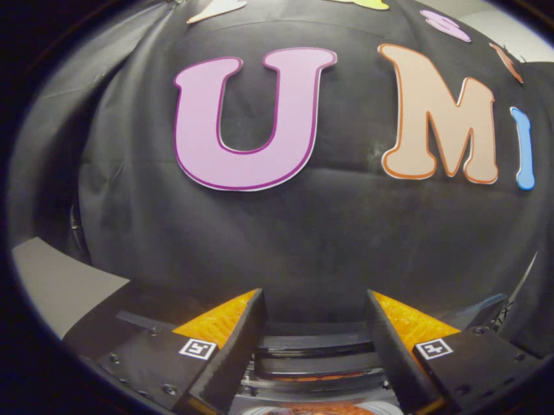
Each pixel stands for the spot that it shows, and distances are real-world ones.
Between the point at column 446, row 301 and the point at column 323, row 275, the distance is 32.7 cm.
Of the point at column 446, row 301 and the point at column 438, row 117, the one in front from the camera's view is the point at column 438, row 117.
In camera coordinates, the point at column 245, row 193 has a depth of 35.5 cm.
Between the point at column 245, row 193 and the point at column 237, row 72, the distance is 25.3 cm.
